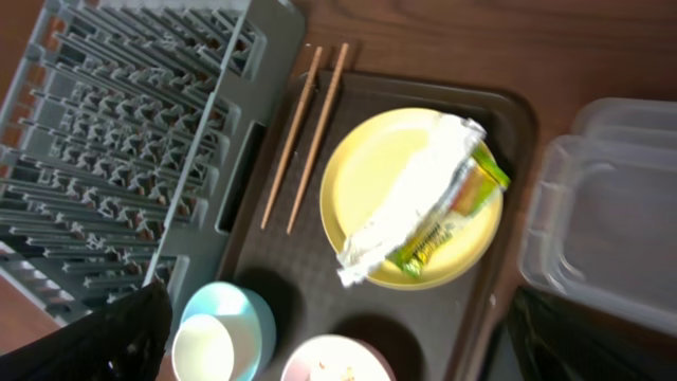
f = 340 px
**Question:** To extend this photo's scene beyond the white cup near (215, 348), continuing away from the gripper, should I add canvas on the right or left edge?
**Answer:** Left

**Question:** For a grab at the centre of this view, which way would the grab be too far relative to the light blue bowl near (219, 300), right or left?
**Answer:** Right

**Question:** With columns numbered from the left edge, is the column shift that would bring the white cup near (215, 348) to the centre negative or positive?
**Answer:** Positive

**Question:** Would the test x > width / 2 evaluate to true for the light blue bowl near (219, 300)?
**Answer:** No

